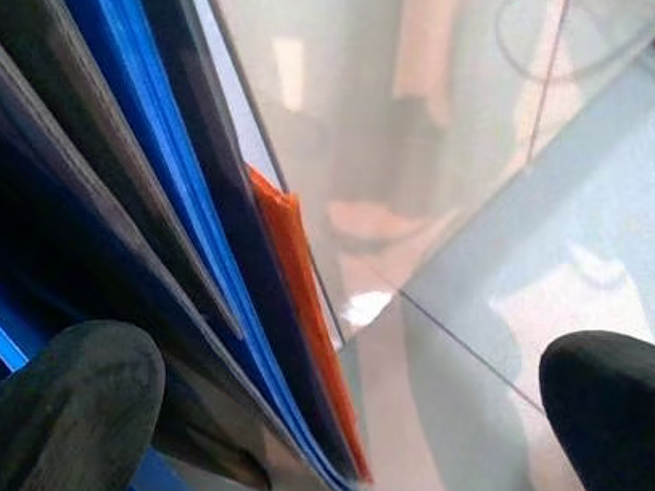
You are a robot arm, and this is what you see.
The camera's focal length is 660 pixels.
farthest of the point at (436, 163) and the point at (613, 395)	point at (436, 163)
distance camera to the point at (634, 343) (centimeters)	9
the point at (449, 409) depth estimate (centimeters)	72
